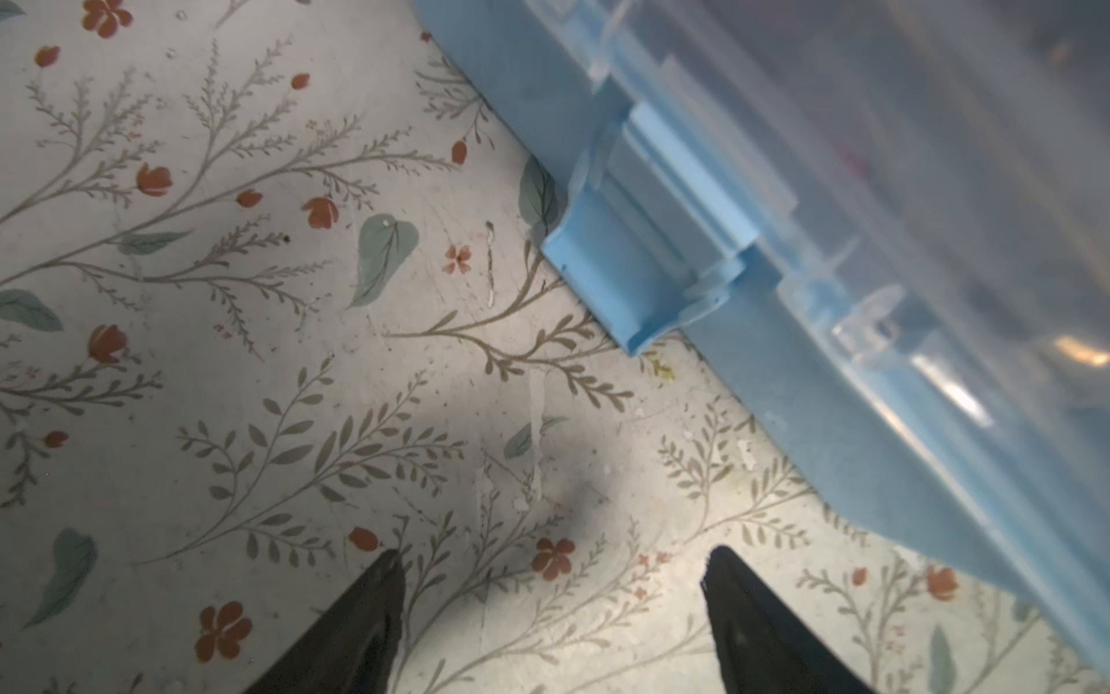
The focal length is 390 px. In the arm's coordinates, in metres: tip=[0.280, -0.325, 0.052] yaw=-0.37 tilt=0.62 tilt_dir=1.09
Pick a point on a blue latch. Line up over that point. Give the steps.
Blue latch: at (631, 265)
Going straight down, the gripper lands at: (543, 525)
Error right in the image ~ 0.024 m
Error up in the image ~ 0.077 m
Image right, in the arm's axes = (cos(yaw), sin(yaw)) = (cos(-0.37), sin(-0.37)) = (0.932, -0.362)
Image up, in the arm's axes = (-sin(yaw), cos(yaw)) = (0.362, 0.932)
Move = error right * image right + error up * image up = 0.024 * (0.932, -0.362) + 0.077 * (0.362, 0.932) = (0.050, 0.063) m
Goal = tip + move = (0.280, -0.325) + (0.050, 0.063) = (0.330, -0.262) m
Distance to move = sqrt(0.050**2 + 0.063**2) = 0.080 m
Already lined up (within 0.02 m)? 0.080 >= 0.02, so no
